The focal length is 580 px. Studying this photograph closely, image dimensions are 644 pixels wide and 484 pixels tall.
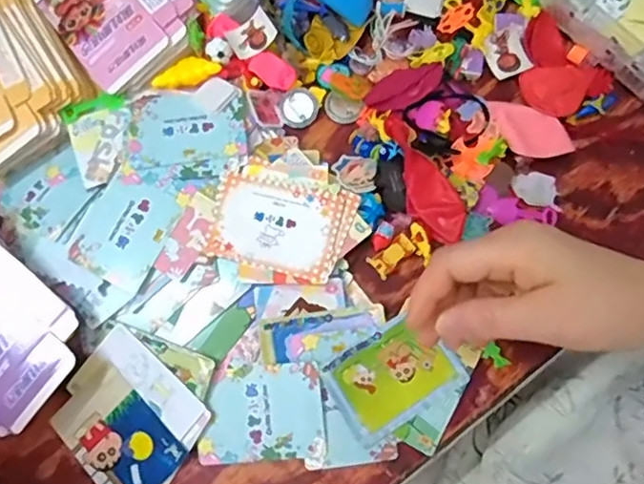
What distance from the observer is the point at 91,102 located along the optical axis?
445 millimetres

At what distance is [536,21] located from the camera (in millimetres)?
450

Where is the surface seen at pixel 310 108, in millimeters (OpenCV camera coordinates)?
(-9, -104, 449)

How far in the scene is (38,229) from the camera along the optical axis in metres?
0.425

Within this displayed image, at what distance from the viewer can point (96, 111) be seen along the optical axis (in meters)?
0.443

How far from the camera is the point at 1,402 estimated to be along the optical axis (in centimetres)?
38.3

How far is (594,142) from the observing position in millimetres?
434

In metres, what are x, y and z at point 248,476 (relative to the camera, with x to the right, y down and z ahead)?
(-0.049, 0.157, 0.396)

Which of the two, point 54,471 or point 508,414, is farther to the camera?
point 508,414

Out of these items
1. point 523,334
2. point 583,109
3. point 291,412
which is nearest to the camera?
point 523,334

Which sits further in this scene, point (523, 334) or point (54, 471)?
point (54, 471)

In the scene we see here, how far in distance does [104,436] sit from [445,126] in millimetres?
326

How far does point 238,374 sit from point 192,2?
0.284 metres

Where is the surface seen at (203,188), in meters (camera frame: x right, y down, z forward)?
(-0.086, -0.039, 0.419)

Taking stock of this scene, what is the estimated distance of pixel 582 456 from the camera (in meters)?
0.393

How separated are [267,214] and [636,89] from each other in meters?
0.291

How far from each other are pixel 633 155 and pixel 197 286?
1.097 feet

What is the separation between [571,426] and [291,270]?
0.239 metres

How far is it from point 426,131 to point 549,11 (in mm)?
140

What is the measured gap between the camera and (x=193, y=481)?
0.397 m

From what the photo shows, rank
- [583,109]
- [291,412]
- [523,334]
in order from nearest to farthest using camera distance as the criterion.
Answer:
[523,334]
[291,412]
[583,109]

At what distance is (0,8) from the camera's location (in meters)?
0.451

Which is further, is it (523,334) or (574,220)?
(574,220)
